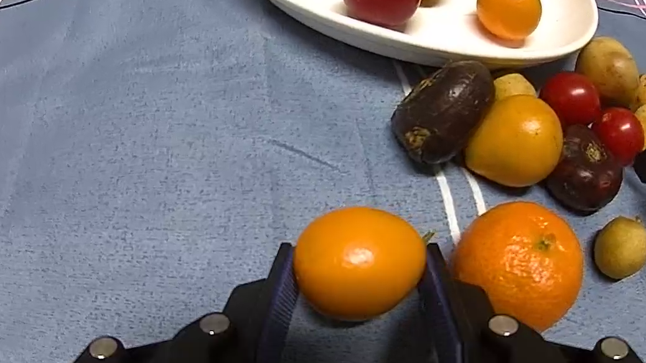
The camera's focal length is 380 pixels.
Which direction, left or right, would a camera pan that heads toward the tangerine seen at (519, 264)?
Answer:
Right
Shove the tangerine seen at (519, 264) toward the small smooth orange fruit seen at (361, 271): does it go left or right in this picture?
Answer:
Left
